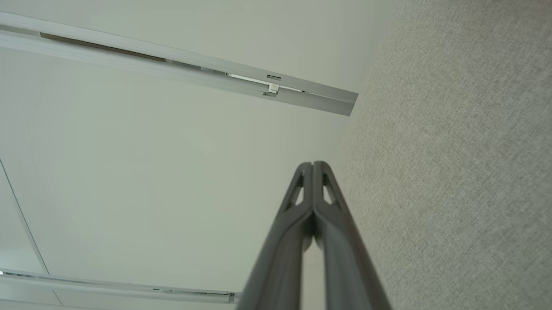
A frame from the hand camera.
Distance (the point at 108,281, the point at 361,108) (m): 1.376
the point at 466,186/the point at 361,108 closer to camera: point at 466,186
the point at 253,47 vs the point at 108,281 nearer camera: point at 253,47
